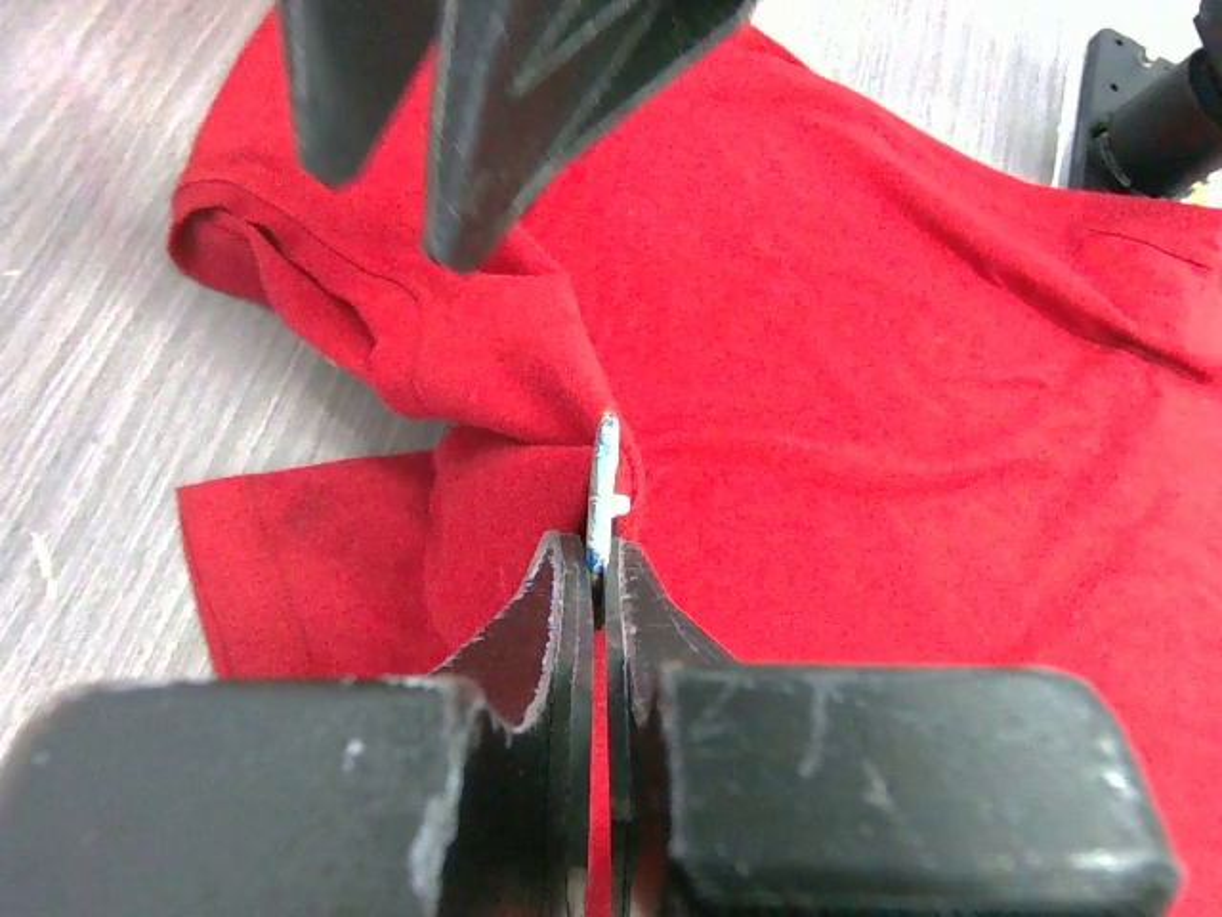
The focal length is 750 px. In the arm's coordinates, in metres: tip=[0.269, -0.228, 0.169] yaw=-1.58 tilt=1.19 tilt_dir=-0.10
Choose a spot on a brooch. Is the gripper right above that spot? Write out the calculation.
Brooch: at (606, 488)
Where the gripper would land: (596, 554)
Error right in the image ≈ -0.003 m
Error up in the image ≈ 0.008 m
Image right, in the arm's axes = (cos(yaw), sin(yaw)) = (cos(-1.58), sin(-1.58)) = (-0.009, -1.000)
Image up, in the arm's axes = (-sin(yaw), cos(yaw)) = (1.000, -0.009)
Move = error right × image right + error up × image up = -0.003 × (-0.009, -1.000) + 0.008 × (1.000, -0.009) = (0.008, 0.003) m
Target = tip + move = (0.269, -0.228) + (0.008, 0.003) = (0.277, -0.225) m
Distance to move = √(0.008² + 0.003²) = 0.009 m
Lined up (within 0.02 m)? 0.009 < 0.02, so yes
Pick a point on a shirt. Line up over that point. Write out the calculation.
Shirt: at (860, 383)
Where the gripper would land: (596, 554)
Error right in the image ≈ 0.165 m
Error up in the image ≈ 0.119 m
Image right, in the arm's axes = (cos(yaw), sin(yaw)) = (cos(-1.58), sin(-1.58)) = (-0.009, -1.000)
Image up, in the arm's axes = (-sin(yaw), cos(yaw)) = (1.000, -0.009)
Move = error right × image right + error up × image up = 0.165 × (-0.009, -1.000) + 0.119 × (1.000, -0.009) = (0.118, -0.166) m
Target = tip + move = (0.269, -0.228) + (0.118, -0.166) = (0.387, -0.394) m
Distance to move = √(0.118² + (-0.166)²) = 0.204 m
Lined up before the move (within 0.02 m)? 0.204 ≥ 0.02, so no
